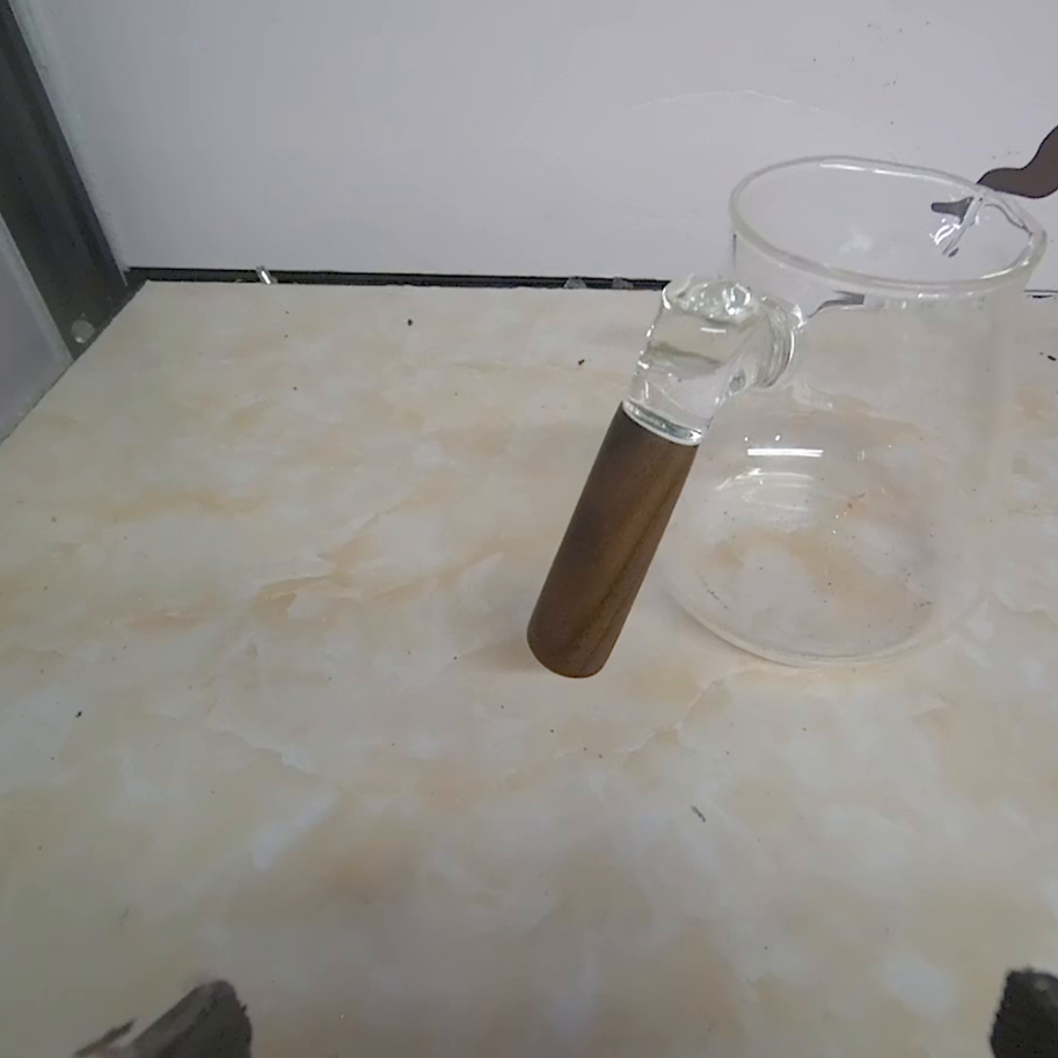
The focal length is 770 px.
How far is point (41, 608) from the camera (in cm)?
24.5
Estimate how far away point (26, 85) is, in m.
0.36
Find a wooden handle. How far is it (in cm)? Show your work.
Location: (640, 472)
Opposite edges: (556, 671), (655, 433)
Span in the image = √((655 - 556)² + (671 - 433)²) = 258 px
Real span ≈ 6.0 cm
Distance from the camera = focal length × real span / span in the image = 770 × 6.0 / 258 = 17.9 cm
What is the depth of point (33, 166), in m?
0.38
